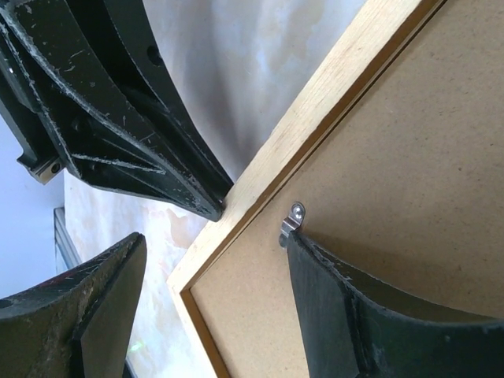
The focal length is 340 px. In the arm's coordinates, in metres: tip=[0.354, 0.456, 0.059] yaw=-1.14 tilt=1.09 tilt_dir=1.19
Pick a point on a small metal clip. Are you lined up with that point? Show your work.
Small metal clip: pixel (291, 222)
Going straight down, the gripper lands at: (264, 227)
Offset right in the picture ~ 0.018 m
Offset up in the picture ~ 0.006 m
Picture right, in the arm's axes = (cos(yaw), sin(yaw)) = (cos(-1.14), sin(-1.14)) = (0.418, -0.909)
Picture up, in the arm's axes = (-sin(yaw), cos(yaw)) = (0.909, 0.418)
Move = offset right * picture right + offset up * picture up = 0.018 * (0.418, -0.909) + 0.006 * (0.909, 0.418) = (0.013, -0.014) m
Goal = tip + move = (0.354, 0.456) + (0.013, -0.014) = (0.367, 0.442) m
Length of the move = sqrt(0.013**2 + (-0.014)**2) = 0.019 m
Lined up (within 0.02 m)? 0.019 < 0.02, so yes
